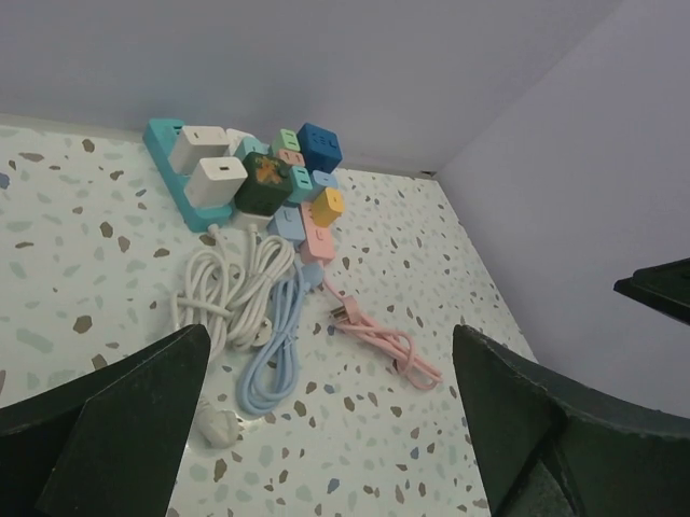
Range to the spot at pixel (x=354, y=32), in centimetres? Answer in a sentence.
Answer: The distance between the lens and the spot at pixel (x=354, y=32) is 56 centimeters.
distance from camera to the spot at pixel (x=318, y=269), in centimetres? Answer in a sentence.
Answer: Seen from the camera, the spot at pixel (x=318, y=269) lies at a depth of 56 centimeters.
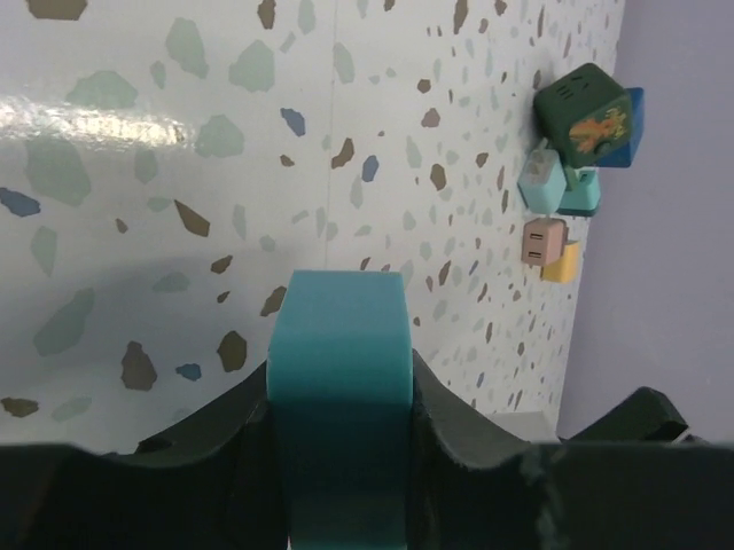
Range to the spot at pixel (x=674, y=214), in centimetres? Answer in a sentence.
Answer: The distance between the lens and the spot at pixel (x=674, y=214) is 58 centimeters.
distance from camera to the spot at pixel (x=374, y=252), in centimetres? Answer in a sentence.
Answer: Seen from the camera, the spot at pixel (x=374, y=252) lies at a depth of 26 centimeters.
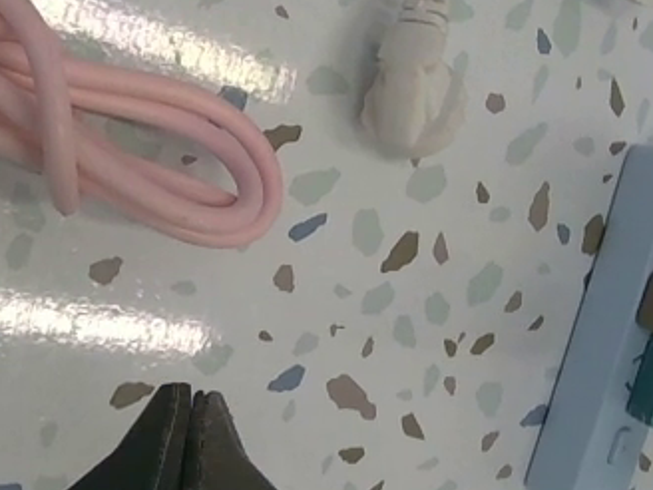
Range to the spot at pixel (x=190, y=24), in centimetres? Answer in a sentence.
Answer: The distance between the lens and the spot at pixel (x=190, y=24) is 23 centimeters.
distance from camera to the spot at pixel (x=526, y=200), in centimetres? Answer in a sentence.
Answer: Seen from the camera, the spot at pixel (x=526, y=200) lies at a depth of 33 centimeters.
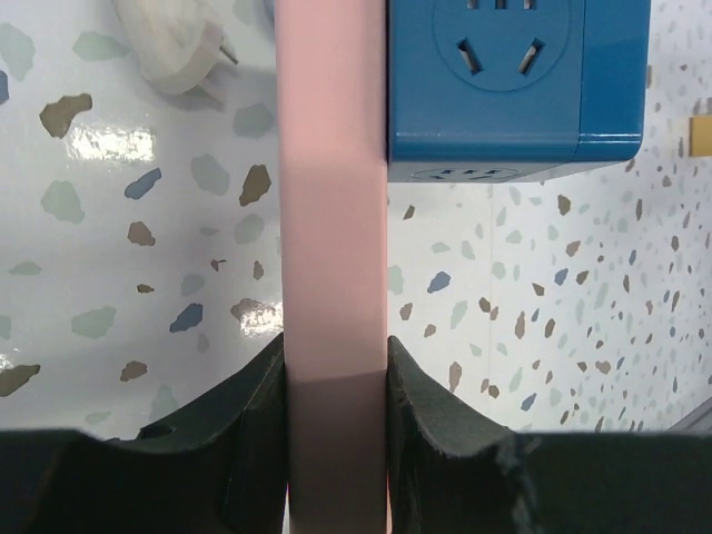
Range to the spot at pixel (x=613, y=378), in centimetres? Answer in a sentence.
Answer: The distance between the lens and the spot at pixel (x=613, y=378) is 42 centimeters.
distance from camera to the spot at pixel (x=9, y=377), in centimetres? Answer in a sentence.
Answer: Seen from the camera, the spot at pixel (x=9, y=377) lies at a depth of 15 centimeters.
